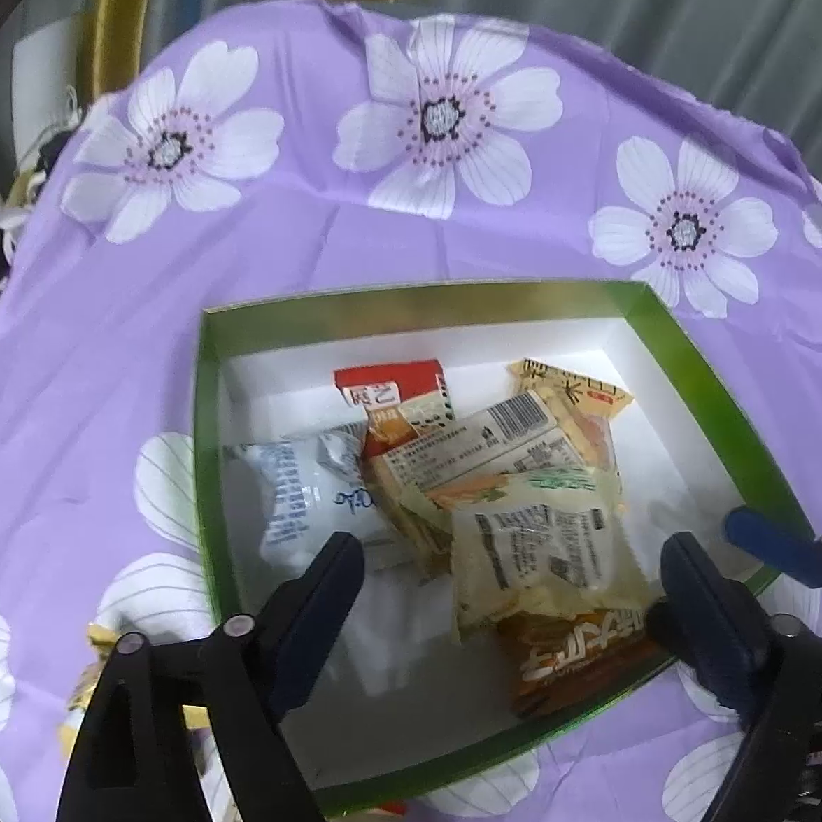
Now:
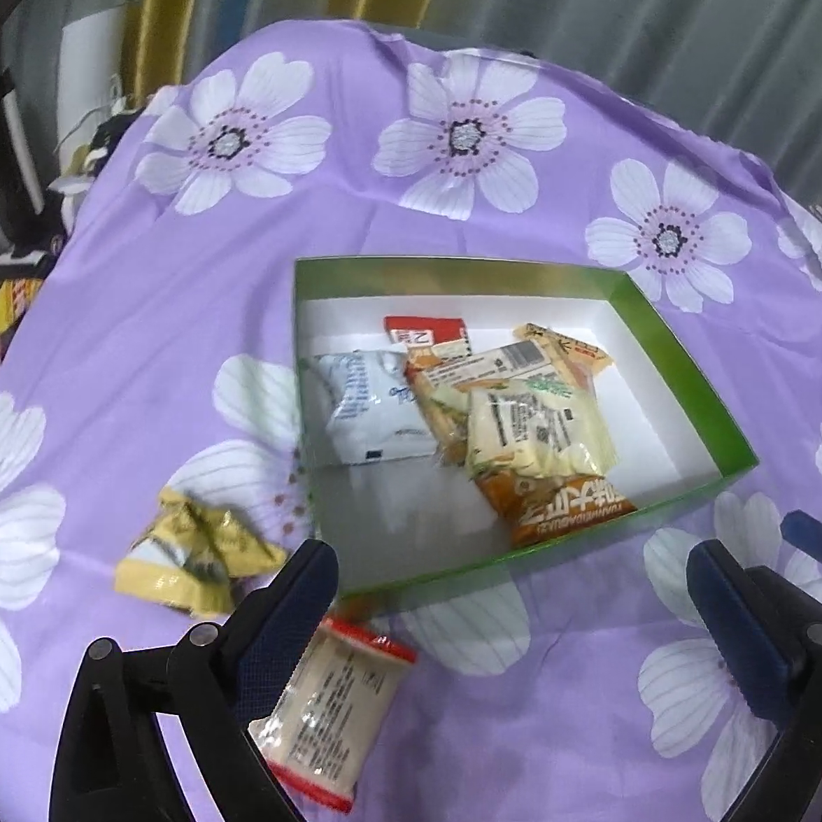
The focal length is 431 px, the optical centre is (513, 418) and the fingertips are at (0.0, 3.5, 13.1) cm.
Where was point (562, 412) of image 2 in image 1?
[587, 516]
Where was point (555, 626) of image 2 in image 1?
[567, 755]
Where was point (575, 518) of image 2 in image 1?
[593, 658]
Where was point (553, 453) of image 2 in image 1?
[575, 591]
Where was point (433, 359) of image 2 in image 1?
[401, 425]
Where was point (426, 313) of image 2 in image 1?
[390, 358]
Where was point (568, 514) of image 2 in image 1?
[584, 658]
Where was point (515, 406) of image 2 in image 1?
[519, 534]
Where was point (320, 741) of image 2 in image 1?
out of view
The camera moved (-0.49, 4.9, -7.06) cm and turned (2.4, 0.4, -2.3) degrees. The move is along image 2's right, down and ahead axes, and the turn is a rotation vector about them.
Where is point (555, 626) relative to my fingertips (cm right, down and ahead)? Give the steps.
Match in image 1: (567, 755)
Lens distortion: too large to triangulate
Estimated depth ≈ 22.1 cm
Right of the camera ≈ 2.3 cm
Down from the camera ≈ 11.6 cm
Offset = (right, down, depth) − fingertips = (2.3, 11.6, 22.1) − (0.0, 3.5, 13.1) = (2.3, 8.1, 9.0) cm
Would the fingertips close on that exact spot? no
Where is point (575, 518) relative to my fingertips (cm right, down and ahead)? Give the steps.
Match in image 1: (593, 658)
Lens distortion: too large to triangulate
Estimated depth ≈ 20.9 cm
Right of the camera = (x − centre x) × depth / focal length = (575 − 513) × 20.9 / 431 = 3.0 cm
Down from the camera = (y − centre y) × depth / focal length = (518 − 418) × 20.9 / 431 = 4.8 cm
Offset = (right, down, depth) − fingertips = (3.0, 4.8, 20.9) − (0.0, 3.5, 13.1) = (3.0, 1.3, 7.8) cm
Would the fingertips close on that exact spot? no
